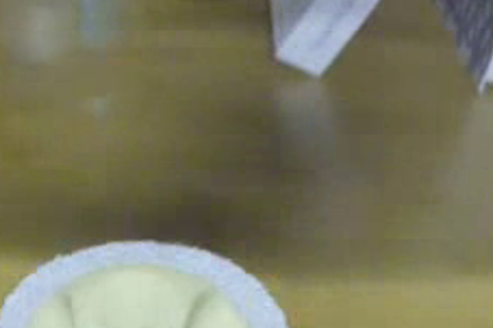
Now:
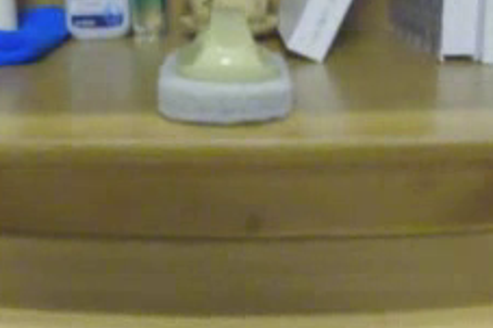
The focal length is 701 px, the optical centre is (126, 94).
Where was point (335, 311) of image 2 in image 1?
out of view
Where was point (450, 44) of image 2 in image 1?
out of view
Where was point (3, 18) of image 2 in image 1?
out of view
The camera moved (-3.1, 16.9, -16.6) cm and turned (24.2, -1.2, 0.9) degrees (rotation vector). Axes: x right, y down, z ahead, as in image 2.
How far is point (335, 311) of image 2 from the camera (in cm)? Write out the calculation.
In image 1: out of view, so can't triangulate
Estimated depth: about 36.5 cm
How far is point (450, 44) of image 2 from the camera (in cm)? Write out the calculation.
In image 1: out of view, so can't triangulate
Estimated depth: about 48.6 cm
